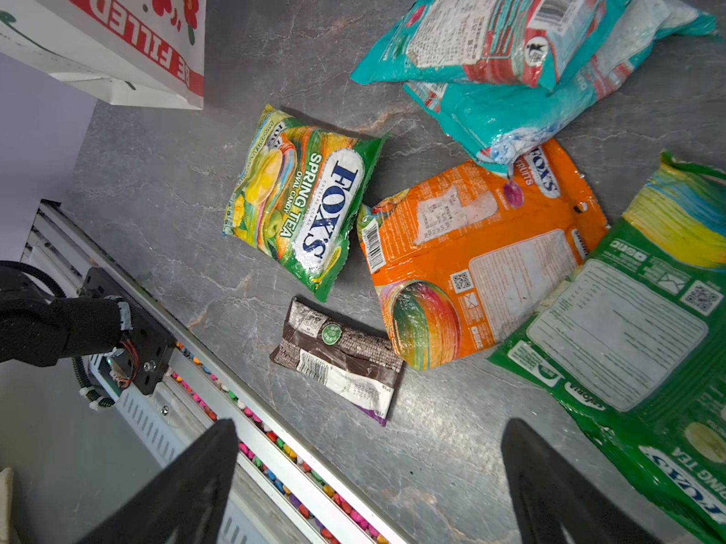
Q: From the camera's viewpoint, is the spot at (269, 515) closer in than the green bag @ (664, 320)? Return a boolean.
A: false
